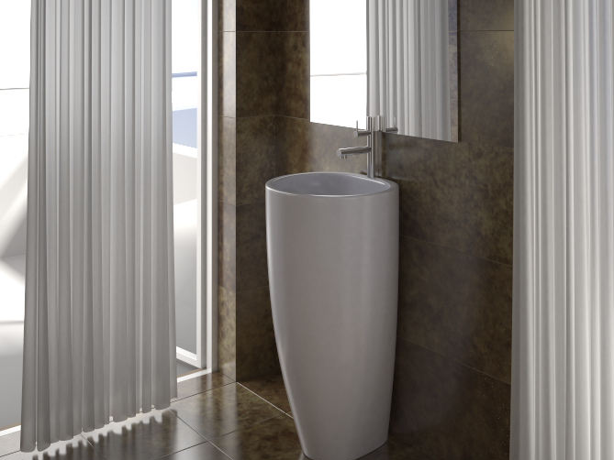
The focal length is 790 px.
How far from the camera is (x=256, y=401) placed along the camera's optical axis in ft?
11.0

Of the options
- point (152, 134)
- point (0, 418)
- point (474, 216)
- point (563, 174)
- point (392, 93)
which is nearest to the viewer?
point (563, 174)

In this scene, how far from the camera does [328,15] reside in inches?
118

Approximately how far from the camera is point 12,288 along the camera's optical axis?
474 cm

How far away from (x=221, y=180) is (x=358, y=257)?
964 millimetres

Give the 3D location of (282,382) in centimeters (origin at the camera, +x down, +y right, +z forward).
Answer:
(59, -10, 351)

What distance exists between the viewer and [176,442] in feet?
10.0

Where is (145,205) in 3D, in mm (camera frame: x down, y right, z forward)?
(-90, -601, 3034)

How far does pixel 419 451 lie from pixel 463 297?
600mm

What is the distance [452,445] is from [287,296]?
2.37 feet

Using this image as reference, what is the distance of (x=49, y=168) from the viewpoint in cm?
279

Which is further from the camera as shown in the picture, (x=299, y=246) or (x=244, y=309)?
(x=244, y=309)

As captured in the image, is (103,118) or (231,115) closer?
(103,118)

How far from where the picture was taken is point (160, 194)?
305 cm

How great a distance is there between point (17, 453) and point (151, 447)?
448 mm

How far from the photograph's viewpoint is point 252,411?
3.27 meters

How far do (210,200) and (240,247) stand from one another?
0.24 m

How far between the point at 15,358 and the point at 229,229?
3.92 ft

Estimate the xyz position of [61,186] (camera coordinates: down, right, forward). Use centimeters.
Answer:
(-15, -85, 281)

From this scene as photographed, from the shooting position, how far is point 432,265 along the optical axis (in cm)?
279

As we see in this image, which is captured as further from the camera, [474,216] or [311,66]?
[311,66]

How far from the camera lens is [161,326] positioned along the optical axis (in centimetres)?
316

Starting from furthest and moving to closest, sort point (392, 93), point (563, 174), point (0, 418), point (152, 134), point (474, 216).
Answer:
point (0, 418)
point (152, 134)
point (392, 93)
point (474, 216)
point (563, 174)
